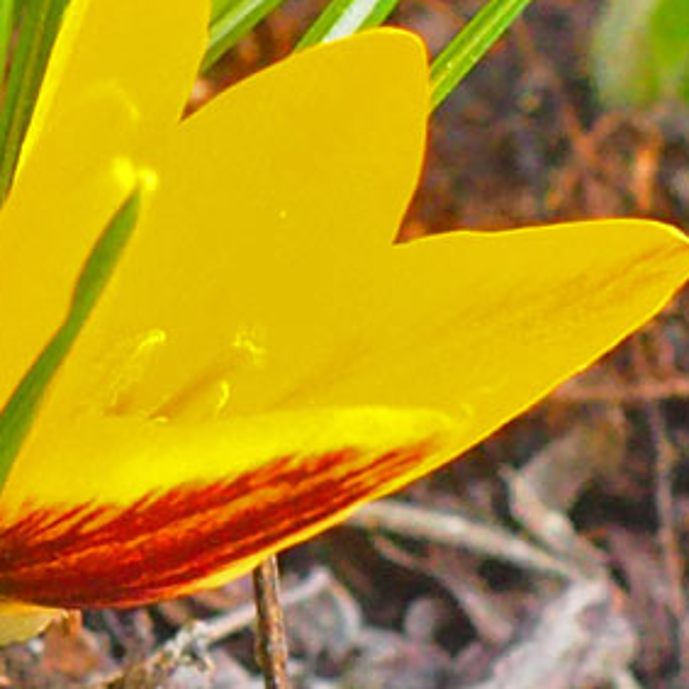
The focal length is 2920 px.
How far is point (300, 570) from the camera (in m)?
0.206
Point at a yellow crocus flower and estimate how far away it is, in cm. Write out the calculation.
Position in the image: (247, 293)
Opposite edges: (20, 629), (393, 30)
Apparent size = √((393 - 20)² + (629 - 30)²) = 706 px
Physical size ≈ 3.3 cm
Distance = focal length · physical size / apparent size = 2920 · 3.3 / 706 = 13.6 cm
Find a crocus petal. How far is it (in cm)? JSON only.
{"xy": [101, 101], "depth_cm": 13.5}
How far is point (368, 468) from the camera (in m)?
0.130
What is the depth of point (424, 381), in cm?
13.9
